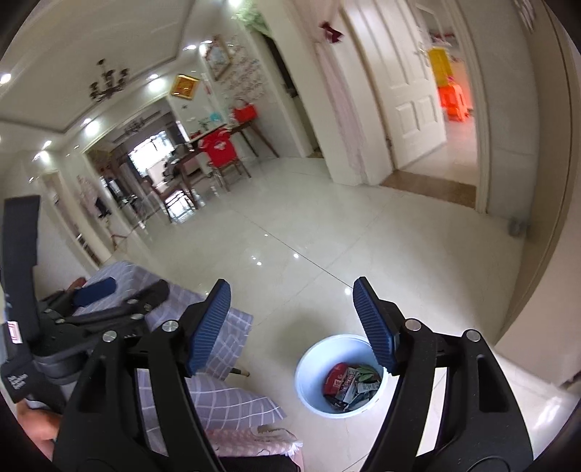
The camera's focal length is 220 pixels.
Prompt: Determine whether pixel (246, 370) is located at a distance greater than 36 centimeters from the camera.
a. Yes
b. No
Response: a

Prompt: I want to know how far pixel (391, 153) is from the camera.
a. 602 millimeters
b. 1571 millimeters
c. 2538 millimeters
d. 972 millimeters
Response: b

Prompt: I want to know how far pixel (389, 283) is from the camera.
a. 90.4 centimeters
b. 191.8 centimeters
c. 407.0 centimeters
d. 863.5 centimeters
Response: a

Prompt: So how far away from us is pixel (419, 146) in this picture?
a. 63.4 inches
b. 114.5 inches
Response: a

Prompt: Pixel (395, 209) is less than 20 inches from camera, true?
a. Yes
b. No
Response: b

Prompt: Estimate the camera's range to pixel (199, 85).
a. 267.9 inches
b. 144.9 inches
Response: b

